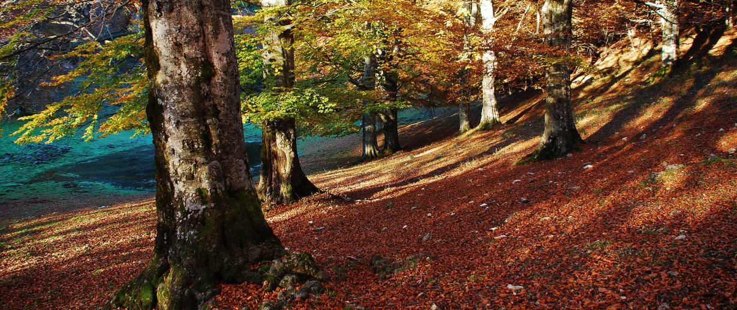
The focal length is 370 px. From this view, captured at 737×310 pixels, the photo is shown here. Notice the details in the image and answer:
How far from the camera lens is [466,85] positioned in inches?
501

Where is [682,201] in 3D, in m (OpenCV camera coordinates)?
(3.63, 0.53, 4.28)

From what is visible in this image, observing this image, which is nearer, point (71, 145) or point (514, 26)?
point (514, 26)

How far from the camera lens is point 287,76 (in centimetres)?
858

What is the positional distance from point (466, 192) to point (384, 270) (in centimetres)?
386

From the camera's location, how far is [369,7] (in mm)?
9297

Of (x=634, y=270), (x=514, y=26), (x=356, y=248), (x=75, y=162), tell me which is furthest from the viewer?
(x=75, y=162)

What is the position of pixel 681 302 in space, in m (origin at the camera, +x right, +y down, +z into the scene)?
(2.11, 0.99, 2.50)

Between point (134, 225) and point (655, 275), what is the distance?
990 centimetres

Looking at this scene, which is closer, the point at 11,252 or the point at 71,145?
the point at 11,252

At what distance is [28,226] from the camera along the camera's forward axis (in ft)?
35.5

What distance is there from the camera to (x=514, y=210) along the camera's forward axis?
5.47 meters

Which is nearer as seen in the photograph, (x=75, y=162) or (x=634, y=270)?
(x=634, y=270)

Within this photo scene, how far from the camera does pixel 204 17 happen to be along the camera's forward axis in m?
3.43

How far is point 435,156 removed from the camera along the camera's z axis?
14945 mm

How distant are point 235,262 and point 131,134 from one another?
48387 mm

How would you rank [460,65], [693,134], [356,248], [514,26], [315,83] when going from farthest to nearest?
1. [514,26]
2. [460,65]
3. [315,83]
4. [693,134]
5. [356,248]

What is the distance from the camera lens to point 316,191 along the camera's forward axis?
887 cm

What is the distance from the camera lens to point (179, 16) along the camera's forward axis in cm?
334

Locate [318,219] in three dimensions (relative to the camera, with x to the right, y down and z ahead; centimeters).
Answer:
(-97, 124, 715)

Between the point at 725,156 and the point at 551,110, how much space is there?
3540 millimetres

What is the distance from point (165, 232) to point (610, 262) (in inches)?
160

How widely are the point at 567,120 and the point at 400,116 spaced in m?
35.2
